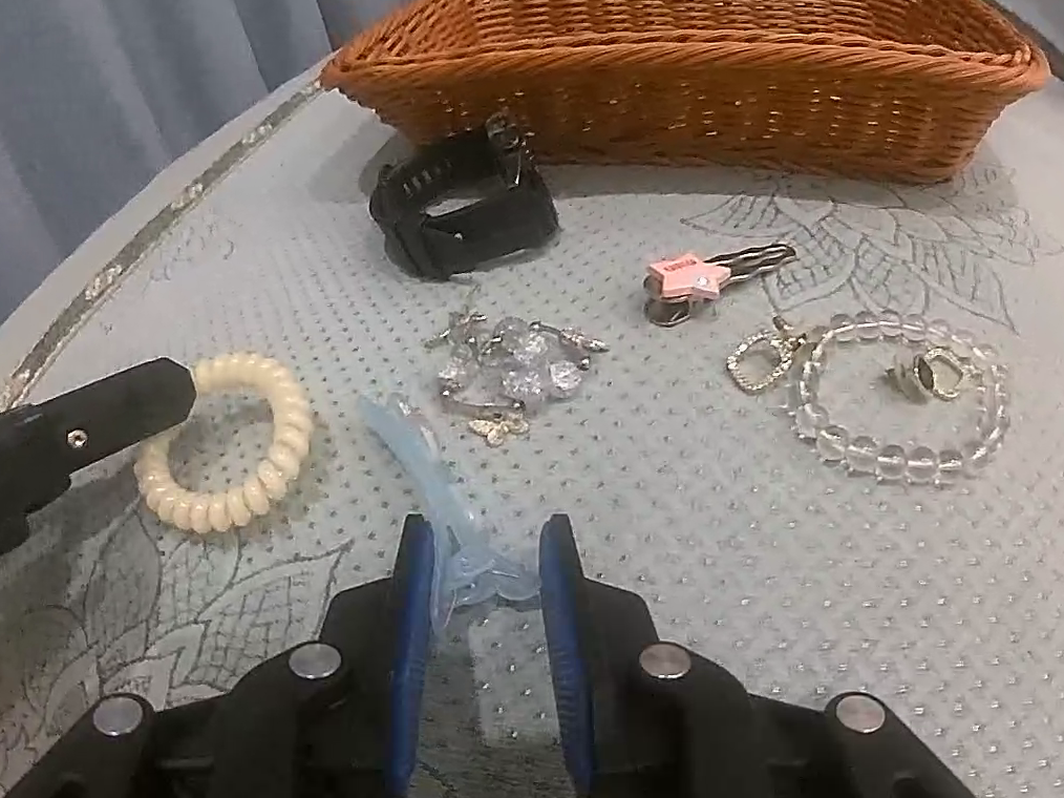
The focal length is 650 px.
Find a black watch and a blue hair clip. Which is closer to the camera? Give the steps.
Black watch: pixel (512, 219), depth ≈ 20.5 cm
Blue hair clip: pixel (471, 570), depth ≈ 13.8 cm
Depths: 13.8 < 20.5
Closer: blue hair clip
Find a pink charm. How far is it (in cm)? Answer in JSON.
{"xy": [687, 276], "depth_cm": 17.3}
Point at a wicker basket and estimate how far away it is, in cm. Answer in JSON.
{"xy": [838, 63], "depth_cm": 16.0}
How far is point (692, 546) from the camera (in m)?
0.130
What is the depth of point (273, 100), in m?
0.515
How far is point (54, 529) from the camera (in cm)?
18.0
